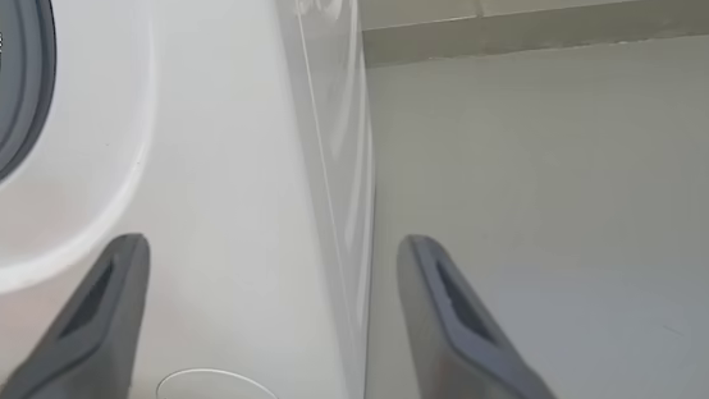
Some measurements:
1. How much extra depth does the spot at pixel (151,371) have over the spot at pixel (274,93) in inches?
approx. 6 inches
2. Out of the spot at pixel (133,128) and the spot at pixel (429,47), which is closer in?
the spot at pixel (133,128)
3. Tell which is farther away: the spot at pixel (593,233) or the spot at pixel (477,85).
the spot at pixel (477,85)
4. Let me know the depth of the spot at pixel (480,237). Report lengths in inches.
approx. 28 inches
